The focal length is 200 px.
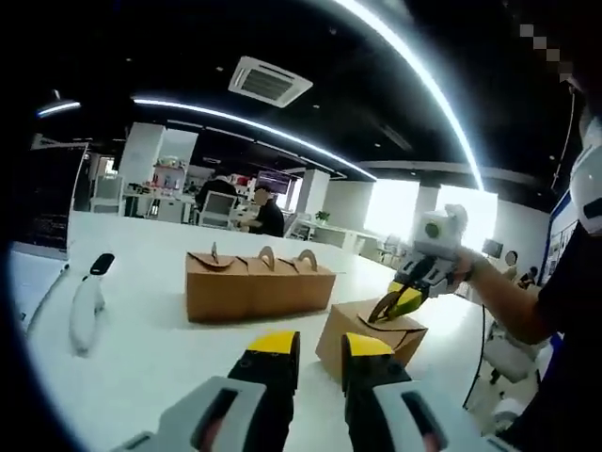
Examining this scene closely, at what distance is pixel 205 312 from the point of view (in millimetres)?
255

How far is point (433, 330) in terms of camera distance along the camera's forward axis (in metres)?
0.393

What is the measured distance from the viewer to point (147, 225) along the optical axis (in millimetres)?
642

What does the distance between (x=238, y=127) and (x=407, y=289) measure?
4828mm

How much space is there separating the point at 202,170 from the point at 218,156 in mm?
636

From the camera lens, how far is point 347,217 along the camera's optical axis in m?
5.482

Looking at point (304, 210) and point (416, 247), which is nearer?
point (416, 247)

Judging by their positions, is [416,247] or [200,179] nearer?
[416,247]

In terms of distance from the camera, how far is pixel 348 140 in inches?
143.18

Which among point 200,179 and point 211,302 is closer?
point 211,302

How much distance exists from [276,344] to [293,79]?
2468 millimetres

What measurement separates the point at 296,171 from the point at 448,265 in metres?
5.774

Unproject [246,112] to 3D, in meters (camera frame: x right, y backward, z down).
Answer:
(-1.264, -2.901, -2.377)

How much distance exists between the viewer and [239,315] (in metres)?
0.295

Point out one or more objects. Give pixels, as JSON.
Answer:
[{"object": "single paper box", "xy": [339, 340]}, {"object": "laptop", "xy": [42, 202]}, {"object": "white table", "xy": [141, 339]}]

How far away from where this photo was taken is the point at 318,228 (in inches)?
190.93

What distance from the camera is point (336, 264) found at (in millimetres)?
882

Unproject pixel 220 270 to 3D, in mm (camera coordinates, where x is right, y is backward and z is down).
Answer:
(-140, -267, 41)
